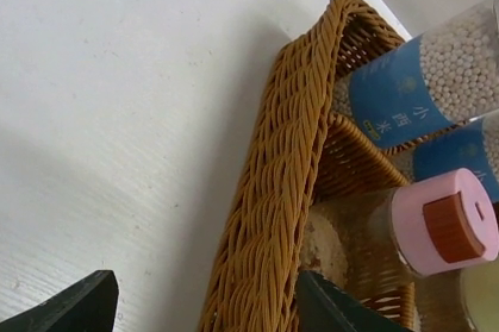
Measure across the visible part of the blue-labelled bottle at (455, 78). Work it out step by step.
Actual span ≈ 5.7 cm
Endpoints: (431, 30), (474, 117)
Apparent span = √((474 − 431)² + (117 − 30)²) = 97 px
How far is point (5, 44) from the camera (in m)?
0.214
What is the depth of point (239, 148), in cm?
29.8
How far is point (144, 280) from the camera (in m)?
0.230
